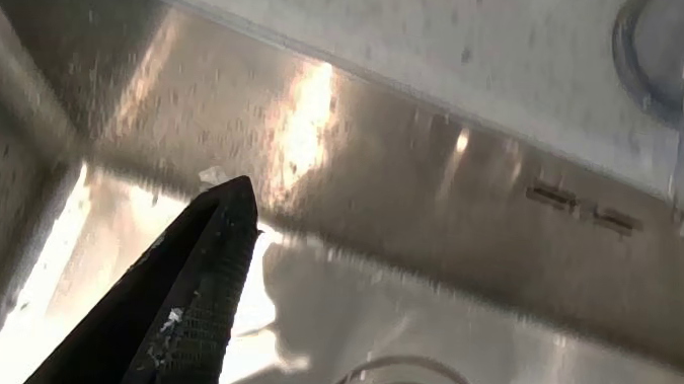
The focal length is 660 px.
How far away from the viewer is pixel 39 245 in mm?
370

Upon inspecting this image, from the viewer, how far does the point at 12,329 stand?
359 millimetres

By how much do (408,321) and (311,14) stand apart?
0.218m

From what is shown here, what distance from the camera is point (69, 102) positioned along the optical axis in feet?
0.989

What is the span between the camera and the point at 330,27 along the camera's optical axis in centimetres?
22.9

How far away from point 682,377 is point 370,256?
0.224 metres

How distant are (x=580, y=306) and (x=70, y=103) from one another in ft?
0.923

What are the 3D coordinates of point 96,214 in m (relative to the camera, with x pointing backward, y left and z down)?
(-0.377, 0.128, 0.013)

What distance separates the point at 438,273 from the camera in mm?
386

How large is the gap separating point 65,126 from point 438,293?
217 millimetres

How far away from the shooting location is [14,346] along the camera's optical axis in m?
0.357

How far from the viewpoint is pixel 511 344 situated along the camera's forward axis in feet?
1.296

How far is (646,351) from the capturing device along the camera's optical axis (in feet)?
1.301

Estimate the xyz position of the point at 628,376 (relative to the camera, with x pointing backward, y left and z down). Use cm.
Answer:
(-39.9, -18.5, 12.0)

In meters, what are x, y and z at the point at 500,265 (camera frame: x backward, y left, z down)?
(-0.358, -0.088, 0.041)

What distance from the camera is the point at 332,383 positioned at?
14.88 inches
